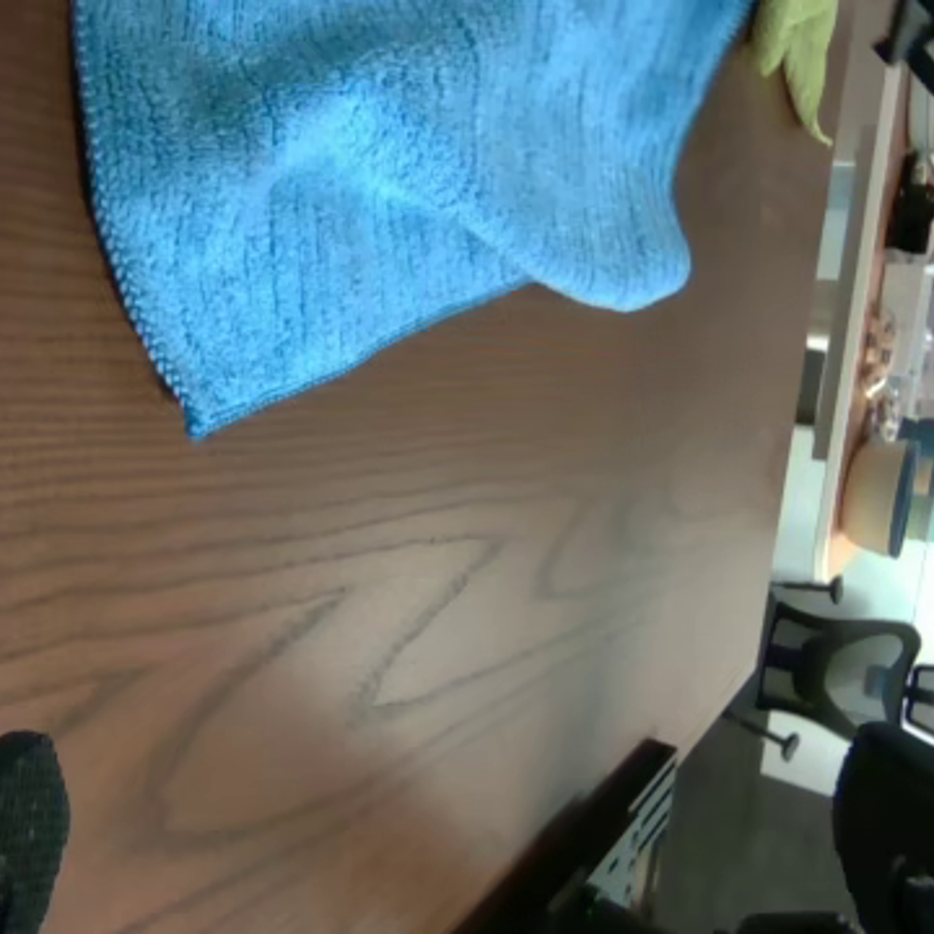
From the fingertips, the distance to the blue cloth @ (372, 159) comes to 20 centimeters.
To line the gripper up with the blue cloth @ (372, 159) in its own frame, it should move 2 centimeters left and 4 centimeters up.
